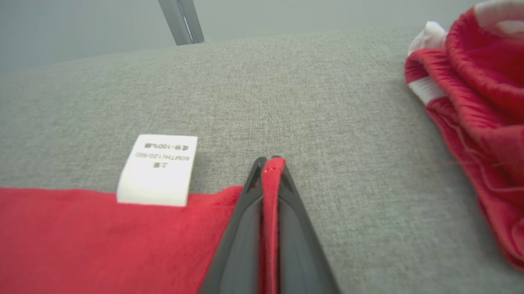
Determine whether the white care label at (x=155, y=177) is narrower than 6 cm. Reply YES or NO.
YES
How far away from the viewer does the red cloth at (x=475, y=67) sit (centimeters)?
Roughly 8.3 cm.
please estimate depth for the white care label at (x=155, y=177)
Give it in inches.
3.3 in from the camera.
